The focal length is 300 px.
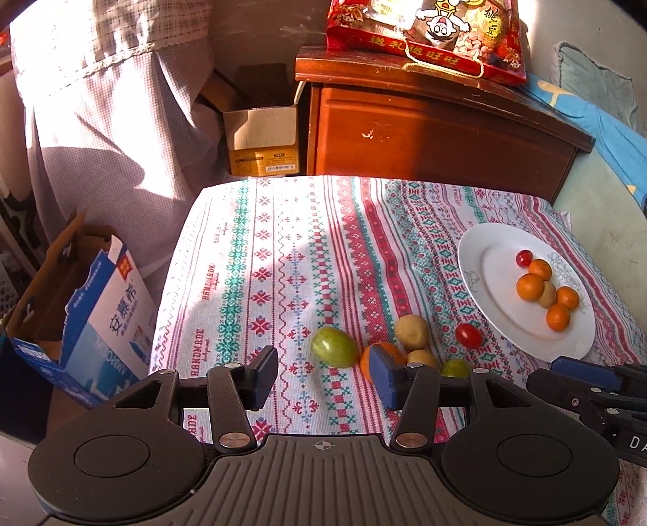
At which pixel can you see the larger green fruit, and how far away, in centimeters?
[335, 347], 21.2 centimeters

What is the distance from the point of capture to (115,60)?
9.99 inches

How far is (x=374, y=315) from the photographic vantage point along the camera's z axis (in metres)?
0.26

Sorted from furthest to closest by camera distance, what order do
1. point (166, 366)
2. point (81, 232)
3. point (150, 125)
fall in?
point (81, 232) > point (150, 125) > point (166, 366)

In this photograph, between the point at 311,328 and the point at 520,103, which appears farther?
the point at 520,103

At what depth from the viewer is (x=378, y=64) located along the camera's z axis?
0.927 feet

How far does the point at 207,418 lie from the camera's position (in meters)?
0.18

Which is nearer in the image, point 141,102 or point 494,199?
point 141,102

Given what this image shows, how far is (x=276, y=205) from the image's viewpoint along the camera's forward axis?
348 mm

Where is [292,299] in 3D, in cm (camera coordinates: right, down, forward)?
(-2.9, 1.7, 26.3)

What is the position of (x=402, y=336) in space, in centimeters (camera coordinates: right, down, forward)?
(6.1, 4.5, 23.1)

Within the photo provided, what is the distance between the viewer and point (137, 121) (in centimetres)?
33.5

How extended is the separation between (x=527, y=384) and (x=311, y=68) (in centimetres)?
36.1

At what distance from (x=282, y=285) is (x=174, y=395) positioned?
0.20 m

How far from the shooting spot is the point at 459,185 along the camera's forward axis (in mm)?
414

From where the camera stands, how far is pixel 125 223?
0.43 m

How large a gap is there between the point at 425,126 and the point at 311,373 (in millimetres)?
333

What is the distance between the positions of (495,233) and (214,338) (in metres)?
0.34
